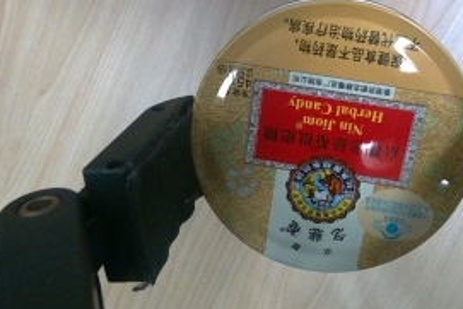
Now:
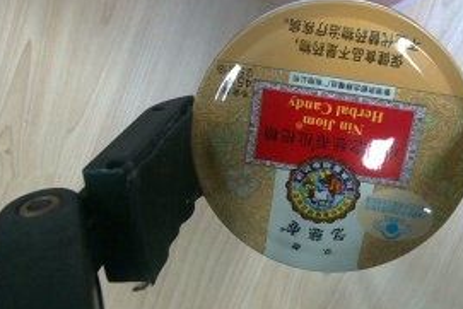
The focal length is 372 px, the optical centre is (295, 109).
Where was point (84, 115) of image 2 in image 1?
[58, 76]
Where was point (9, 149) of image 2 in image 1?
out of view
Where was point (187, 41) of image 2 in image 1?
[174, 0]
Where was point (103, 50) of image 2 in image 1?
[83, 6]
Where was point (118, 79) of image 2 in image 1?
[98, 38]
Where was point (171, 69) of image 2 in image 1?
[156, 29]
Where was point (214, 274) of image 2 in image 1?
[189, 259]
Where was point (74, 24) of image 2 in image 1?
out of view
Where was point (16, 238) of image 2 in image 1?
on the gripper
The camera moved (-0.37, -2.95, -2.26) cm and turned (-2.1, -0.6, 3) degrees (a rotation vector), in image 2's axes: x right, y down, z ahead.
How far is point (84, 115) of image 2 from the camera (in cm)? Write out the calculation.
In image 1: (58, 76)
Lens distortion: small
With the camera's turn undone = (58, 76) rotated by (2.1, 0.6, -3) degrees = (61, 75)
Parallax in y = 75 − 115 = -40 px
Pixels from centre = 75 − 109 = -34 px
Depth = (focal length × move down − pixels from centre × move ahead) / parallax = (372 × (-2.95) − (-34) × (-2.26)) / (-40) = (-1097.4 − 76.84) / (-40) = -1174.24 / (-40) = 29.4 cm
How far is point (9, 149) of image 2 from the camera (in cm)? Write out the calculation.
In image 1: out of view, so can't triangulate
Depth ≈ 30.1 cm
